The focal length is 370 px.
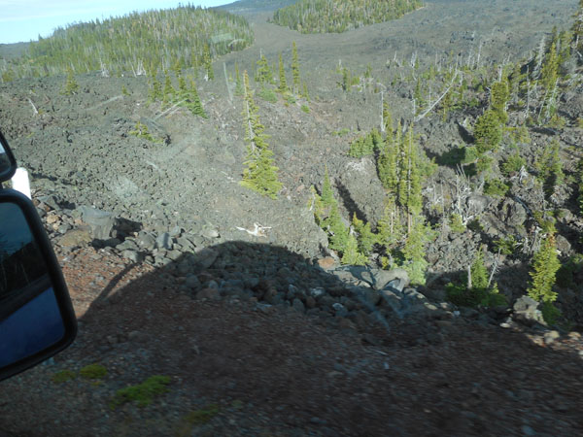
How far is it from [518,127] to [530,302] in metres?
59.8

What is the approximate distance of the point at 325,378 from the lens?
5875mm

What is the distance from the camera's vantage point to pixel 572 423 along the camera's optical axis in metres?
4.45

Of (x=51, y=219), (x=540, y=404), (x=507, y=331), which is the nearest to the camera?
(x=540, y=404)

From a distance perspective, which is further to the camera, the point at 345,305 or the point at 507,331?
the point at 345,305

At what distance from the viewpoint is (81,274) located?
29.4 ft

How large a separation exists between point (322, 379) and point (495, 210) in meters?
47.2

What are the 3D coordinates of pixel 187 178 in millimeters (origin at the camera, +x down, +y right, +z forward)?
(-3108, -8052, 28297)

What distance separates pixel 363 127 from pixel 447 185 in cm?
2022

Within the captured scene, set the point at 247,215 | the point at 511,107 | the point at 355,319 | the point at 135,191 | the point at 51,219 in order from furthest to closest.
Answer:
the point at 511,107
the point at 247,215
the point at 135,191
the point at 51,219
the point at 355,319

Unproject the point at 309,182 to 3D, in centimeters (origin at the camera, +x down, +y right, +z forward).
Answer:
(-455, 224, 4581)

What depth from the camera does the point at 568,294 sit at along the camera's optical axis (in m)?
34.6

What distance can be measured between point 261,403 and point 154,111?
47467mm

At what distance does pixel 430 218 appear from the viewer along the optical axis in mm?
45781

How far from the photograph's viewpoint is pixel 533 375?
18.7 ft

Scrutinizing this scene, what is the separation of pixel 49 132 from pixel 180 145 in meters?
11.2

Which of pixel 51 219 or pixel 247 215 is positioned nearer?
pixel 51 219

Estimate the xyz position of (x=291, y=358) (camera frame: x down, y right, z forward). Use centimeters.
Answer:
(253, 1, 662)

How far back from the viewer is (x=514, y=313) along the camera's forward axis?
9.30 metres

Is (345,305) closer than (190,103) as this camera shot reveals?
Yes

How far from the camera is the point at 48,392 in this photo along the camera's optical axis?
16.8 feet

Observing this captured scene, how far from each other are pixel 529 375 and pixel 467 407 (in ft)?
5.23

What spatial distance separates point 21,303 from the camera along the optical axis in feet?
7.79
